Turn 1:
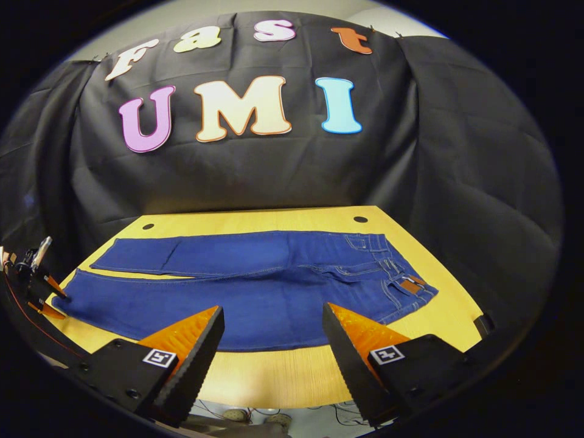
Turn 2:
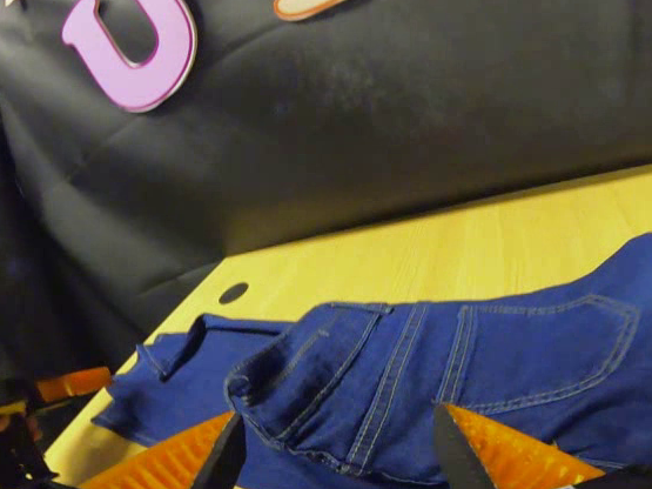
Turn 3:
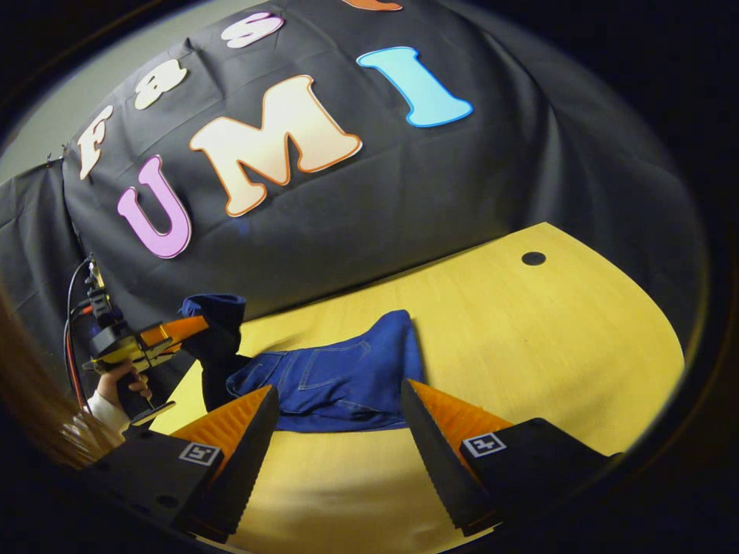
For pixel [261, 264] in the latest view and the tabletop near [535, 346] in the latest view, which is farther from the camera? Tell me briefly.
That would be pixel [261, 264] in the latest view.
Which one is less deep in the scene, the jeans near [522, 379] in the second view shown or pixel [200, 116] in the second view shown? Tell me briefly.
The jeans near [522, 379] in the second view shown sits closer.
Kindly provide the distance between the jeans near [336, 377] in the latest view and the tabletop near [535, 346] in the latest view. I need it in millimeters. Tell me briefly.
Best guess: 313 millimetres.
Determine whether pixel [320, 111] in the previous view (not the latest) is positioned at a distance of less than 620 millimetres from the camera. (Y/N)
Y
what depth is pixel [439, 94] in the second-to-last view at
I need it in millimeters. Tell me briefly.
I'd say 390 millimetres.
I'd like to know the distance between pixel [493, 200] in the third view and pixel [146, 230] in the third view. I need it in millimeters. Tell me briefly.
Around 982 millimetres, point to point.
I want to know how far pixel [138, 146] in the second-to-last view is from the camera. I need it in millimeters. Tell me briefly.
Maybe 564 millimetres.
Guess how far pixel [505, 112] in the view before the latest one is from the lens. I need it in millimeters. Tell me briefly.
Maybe 375 millimetres.
